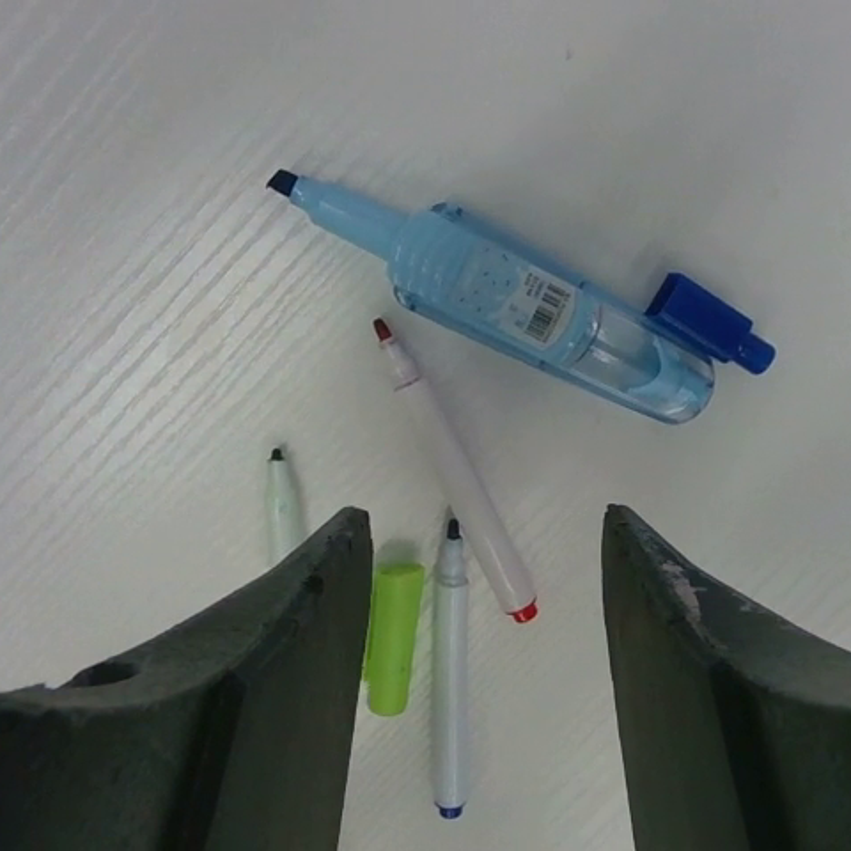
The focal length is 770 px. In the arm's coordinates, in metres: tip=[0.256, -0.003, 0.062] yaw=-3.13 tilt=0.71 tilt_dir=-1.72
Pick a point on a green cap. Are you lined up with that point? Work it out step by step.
Green cap: at (392, 612)
Where the gripper would land if it went straight down: (461, 467)
Offset right in the image ≈ -0.019 m
Offset up in the image ≈ -0.037 m
Image right, in the arm's axes = (cos(yaw), sin(yaw)) = (cos(-3.13), sin(-3.13)) = (-1.000, -0.012)
Image up, in the arm's axes = (-sin(yaw), cos(yaw)) = (0.012, -1.000)
Move = offset right × image right + offset up × image up = -0.019 × (-1.000, -0.012) + (-0.037) × (0.012, -1.000) = (0.019, 0.037) m
New position = tip + move = (0.256, -0.003) + (0.019, 0.037) = (0.275, 0.034) m
Distance to move = √(0.019² + 0.037²) = 0.042 m
Lined up (within 0.02 m)? 0.042 ≥ 0.02, so no
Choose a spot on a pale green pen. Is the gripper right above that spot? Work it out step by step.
Pale green pen: at (286, 506)
Where the gripper would land if it went straight down: (461, 467)
Offset right in the image ≈ -0.045 m
Offset up in the image ≈ -0.008 m
Image right, in the arm's axes = (cos(yaw), sin(yaw)) = (cos(-3.13), sin(-3.13)) = (-1.000, -0.012)
Image up, in the arm's axes = (-sin(yaw), cos(yaw)) = (0.012, -1.000)
Move = offset right × image right + offset up × image up = -0.045 × (-1.000, -0.012) + (-0.008) × (0.012, -1.000) = (0.045, 0.009) m
New position = tip + move = (0.256, -0.003) + (0.045, 0.009) = (0.301, 0.006) m
Distance to move = √(0.045² + 0.009²) = 0.046 m
Lined up (within 0.02 m)? 0.046 ≥ 0.02, so no
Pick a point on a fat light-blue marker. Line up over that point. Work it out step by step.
Fat light-blue marker: at (513, 300)
Where the gripper would land if it went straight down: (461, 467)
Offset right in the image ≈ 0.011 m
Offset up in the image ≈ 0.043 m
Image right, in the arm's axes = (cos(yaw), sin(yaw)) = (cos(-3.13), sin(-3.13)) = (-1.000, -0.012)
Image up, in the arm's axes = (-sin(yaw), cos(yaw)) = (0.012, -1.000)
Move = offset right × image right + offset up × image up = 0.011 × (-1.000, -0.012) + 0.043 × (0.012, -1.000) = (-0.010, -0.043) m
New position = tip + move = (0.256, -0.003) + (-0.010, -0.043) = (0.246, -0.046) m
Distance to move = √((-0.010)² + (-0.043)²) = 0.044 m
Lined up already (within 0.02 m)? 0.044 ≥ 0.02, so no
